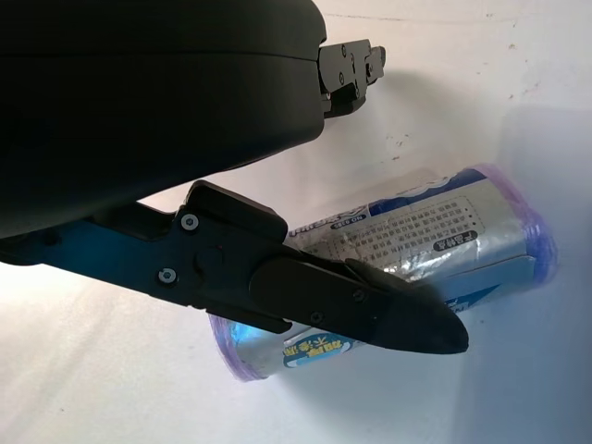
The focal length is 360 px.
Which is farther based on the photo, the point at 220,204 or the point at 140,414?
the point at 140,414

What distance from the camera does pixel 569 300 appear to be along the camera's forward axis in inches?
5.62

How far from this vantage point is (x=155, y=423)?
6.37 inches

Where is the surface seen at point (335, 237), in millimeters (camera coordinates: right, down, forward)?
(14, 7, 129)

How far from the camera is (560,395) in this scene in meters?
0.130

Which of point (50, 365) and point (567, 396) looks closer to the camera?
point (567, 396)

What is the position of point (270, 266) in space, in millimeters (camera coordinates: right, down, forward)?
(-6, 11, 85)

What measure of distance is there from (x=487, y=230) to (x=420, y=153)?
7.5cm

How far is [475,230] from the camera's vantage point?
0.121 meters

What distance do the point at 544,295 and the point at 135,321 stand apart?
7.35 inches

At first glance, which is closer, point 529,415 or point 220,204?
point 220,204

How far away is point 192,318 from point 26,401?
0.094 meters

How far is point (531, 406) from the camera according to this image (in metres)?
0.131

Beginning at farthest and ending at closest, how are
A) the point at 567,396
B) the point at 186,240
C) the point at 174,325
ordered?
the point at 174,325 > the point at 567,396 > the point at 186,240

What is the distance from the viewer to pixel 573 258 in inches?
5.87

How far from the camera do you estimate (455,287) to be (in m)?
0.123

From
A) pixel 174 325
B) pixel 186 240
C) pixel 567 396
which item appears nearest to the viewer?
pixel 186 240

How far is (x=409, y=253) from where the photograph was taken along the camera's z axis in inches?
4.75

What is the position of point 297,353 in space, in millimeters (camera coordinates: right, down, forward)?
(1, 45, 122)

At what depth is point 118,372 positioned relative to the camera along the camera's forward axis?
175 millimetres

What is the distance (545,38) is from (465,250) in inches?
6.17
